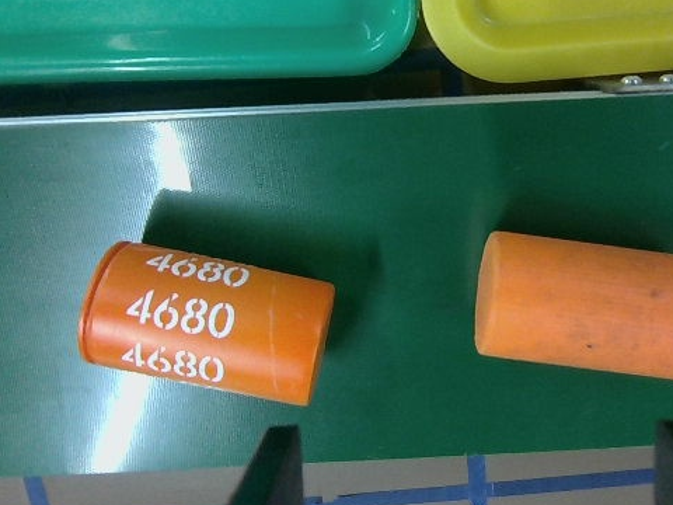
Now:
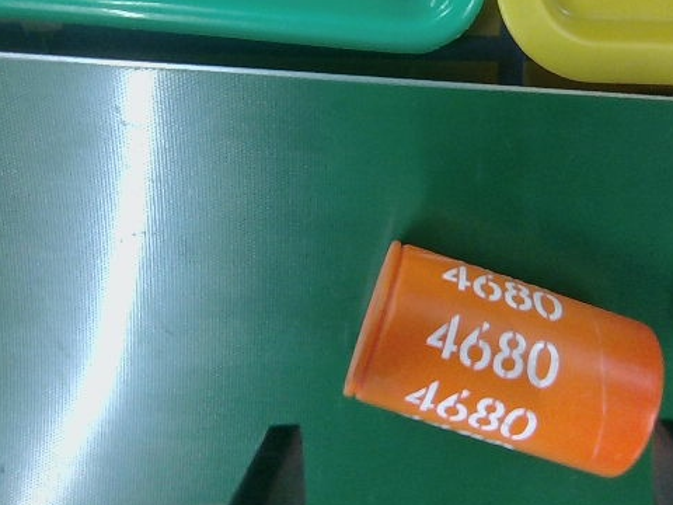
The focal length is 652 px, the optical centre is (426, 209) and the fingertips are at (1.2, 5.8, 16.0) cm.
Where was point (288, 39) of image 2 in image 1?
[257, 76]
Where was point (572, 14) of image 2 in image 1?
[496, 23]
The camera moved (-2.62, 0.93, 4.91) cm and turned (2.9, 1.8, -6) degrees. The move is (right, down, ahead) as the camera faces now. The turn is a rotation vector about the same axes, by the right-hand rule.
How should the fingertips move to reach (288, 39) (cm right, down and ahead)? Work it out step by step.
Match in image 1: (257, 76)
Lens distortion: small
With the camera's turn undone = (257, 76) rotated by (-2.9, -1.8, 6) degrees = (250, 91)
Parallax in y = 91 − 39 = 52 px
Pixels from centre = 91 − 209 = -118 px
Depth = (focal length × move down − pixels from centre × move ahead) ÷ parallax = (652 × 0.93 − (-118) × 4.91) ÷ 52 = (606.36 − (-579.38)) ÷ 52 = 1185.74 ÷ 52 = 22.8 cm
Right of the camera = (x − centre x) × depth ÷ focal length = (288 − 426) × 22.8 ÷ 652 = -4.8 cm
Down from the camera = (y − centre y) × depth ÷ focal length = (39 − 209) × 22.8 ÷ 652 = -5.9 cm
Offset = (right, down, depth) − fingertips = (-4.8, -5.9, 22.8) − (1.2, 5.8, 16.0) = (-6.0, -11.7, 6.8) cm
Is that point where the fingertips would close? no
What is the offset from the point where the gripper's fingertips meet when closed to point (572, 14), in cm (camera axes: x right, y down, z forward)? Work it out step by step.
Match in image 1: (496, 23)
Lens distortion: small
With the camera's turn undone = (496, 23) rotated by (-2.9, -1.8, 6) degrees = (492, 66)
Parallax in x = 492 − 572 = -80 px
Pixels from centre = 492 − 426 = 66 px
Depth = (focal length × move right − pixels from centre × move ahead) ÷ parallax = (652 × (-2.62) − 66 × 4.91) ÷ (-80) = (-1708.24 − 324.06) ÷ (-80) = -2032.3 ÷ (-80) = 25.4 cm
Right of the camera = (x − centre x) × depth ÷ focal length = (572 − 426) × 25.4 ÷ 652 = 5.7 cm
Down from the camera = (y − centre y) × depth ÷ focal length = (14 − 209) × 25.4 ÷ 652 = -7.6 cm
Offset = (right, down, depth) − fingertips = (5.7, -7.6, 25.4) − (1.2, 5.8, 16.0) = (4.5, -13.4, 9.4) cm
Is that point where the fingertips would close? no
